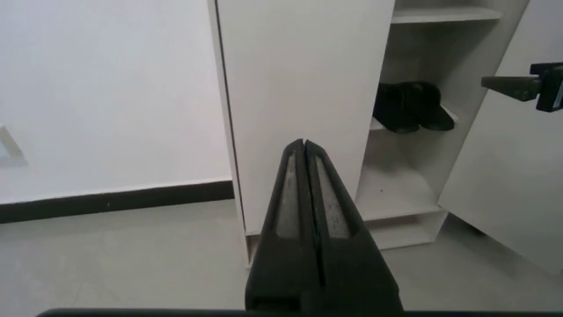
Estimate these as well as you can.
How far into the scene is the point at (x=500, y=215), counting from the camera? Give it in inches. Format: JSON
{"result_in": 18.9}

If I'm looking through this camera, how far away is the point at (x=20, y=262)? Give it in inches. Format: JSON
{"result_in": 23.4}

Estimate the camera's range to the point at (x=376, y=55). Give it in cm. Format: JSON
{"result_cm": 36.2}

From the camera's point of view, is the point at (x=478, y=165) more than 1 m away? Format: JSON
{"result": false}

